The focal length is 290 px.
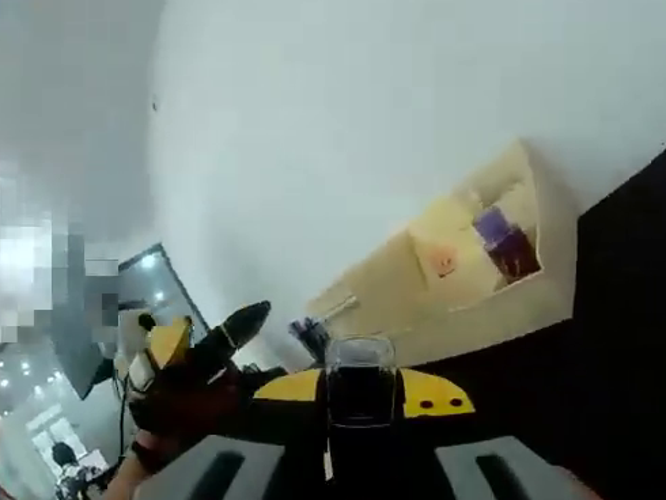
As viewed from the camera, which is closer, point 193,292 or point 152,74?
point 152,74

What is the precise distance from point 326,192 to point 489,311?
0.46 meters

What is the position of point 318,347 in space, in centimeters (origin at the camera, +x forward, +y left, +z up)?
(79.2, 4.5, -27.9)

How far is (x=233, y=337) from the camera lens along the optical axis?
23.8 cm

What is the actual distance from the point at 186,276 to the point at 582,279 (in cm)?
239.5

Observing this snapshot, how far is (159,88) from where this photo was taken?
1.14m

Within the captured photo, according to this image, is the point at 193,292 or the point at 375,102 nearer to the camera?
the point at 375,102

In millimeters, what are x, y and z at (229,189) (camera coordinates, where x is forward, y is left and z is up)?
(940, 366, 206)

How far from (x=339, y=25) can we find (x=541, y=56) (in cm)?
35.2

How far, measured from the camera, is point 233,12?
565mm

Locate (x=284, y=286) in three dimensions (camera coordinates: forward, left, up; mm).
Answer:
(949, 163, -121)

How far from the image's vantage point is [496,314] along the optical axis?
0.22 metres

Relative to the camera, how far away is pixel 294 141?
61.7cm

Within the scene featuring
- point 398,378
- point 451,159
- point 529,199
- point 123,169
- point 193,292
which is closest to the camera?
point 398,378

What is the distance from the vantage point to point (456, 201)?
343 mm

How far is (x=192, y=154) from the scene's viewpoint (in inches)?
42.13

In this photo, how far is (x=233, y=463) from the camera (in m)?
0.05

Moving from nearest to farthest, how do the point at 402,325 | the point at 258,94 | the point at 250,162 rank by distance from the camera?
the point at 402,325 < the point at 258,94 < the point at 250,162

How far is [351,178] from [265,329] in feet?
3.18

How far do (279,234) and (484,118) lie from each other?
2.076ft

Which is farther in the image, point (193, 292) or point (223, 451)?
point (193, 292)

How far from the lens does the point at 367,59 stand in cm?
40.6

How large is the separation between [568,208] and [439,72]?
0.884 feet
